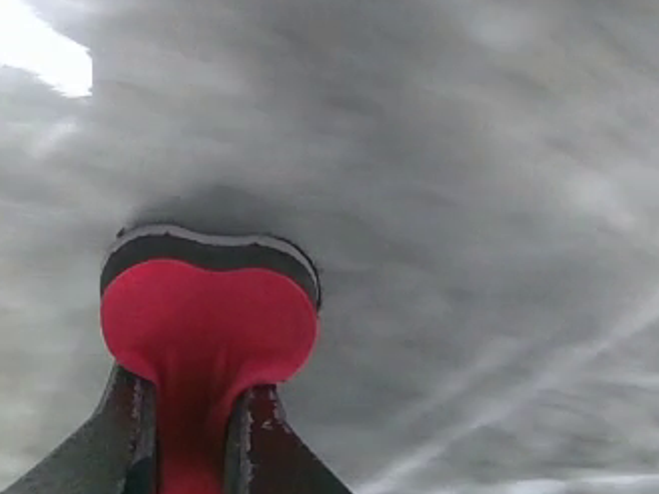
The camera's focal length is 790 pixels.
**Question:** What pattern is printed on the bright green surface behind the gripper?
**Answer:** The surface is grey, not green, with blurry streaks

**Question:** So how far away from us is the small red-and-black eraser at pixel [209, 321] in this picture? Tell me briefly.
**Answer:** 12.1 centimetres.

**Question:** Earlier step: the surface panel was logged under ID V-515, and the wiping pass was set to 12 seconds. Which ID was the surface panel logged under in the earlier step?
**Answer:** V-515

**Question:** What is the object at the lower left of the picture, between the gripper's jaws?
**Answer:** A red tool with a rounded, two-lobed head

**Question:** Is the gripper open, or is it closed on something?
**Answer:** The gripper is closed on the narrow part of an object.

